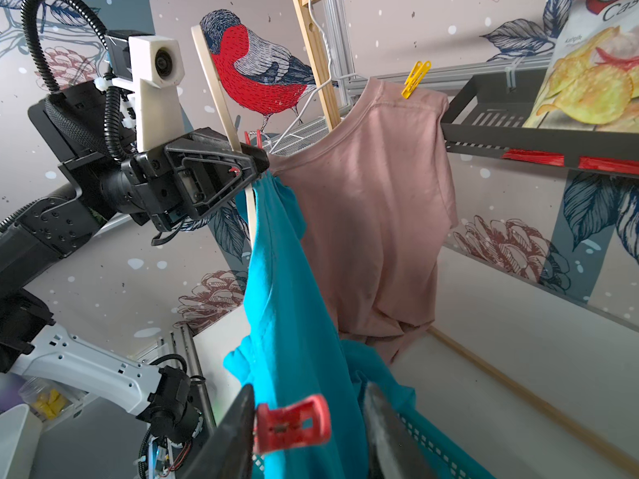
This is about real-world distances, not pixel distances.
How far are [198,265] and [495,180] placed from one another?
795mm

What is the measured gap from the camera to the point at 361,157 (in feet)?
1.547

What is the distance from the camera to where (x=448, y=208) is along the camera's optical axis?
0.537 meters

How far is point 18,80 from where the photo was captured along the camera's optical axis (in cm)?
48.0

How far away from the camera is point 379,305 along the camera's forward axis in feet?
1.950

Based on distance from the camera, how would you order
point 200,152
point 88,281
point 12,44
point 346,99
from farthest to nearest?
point 346,99 → point 88,281 → point 12,44 → point 200,152

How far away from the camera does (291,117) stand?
31.44 inches

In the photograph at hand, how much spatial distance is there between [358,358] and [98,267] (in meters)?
0.651

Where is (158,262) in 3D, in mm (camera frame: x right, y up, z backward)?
(-440, -59, -729)

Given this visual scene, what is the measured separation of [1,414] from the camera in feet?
2.100

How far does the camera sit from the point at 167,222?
250 mm

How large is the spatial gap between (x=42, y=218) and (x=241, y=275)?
24.10 inches

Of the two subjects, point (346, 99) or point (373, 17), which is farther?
point (346, 99)

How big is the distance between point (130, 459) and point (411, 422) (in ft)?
1.873

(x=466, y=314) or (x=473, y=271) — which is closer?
(x=466, y=314)

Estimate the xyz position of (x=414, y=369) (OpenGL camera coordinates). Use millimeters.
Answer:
(187, -240, -558)

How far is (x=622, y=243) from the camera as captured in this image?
0.523 m

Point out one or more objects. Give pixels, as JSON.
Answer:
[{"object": "red clothespin", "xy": [291, 424]}]
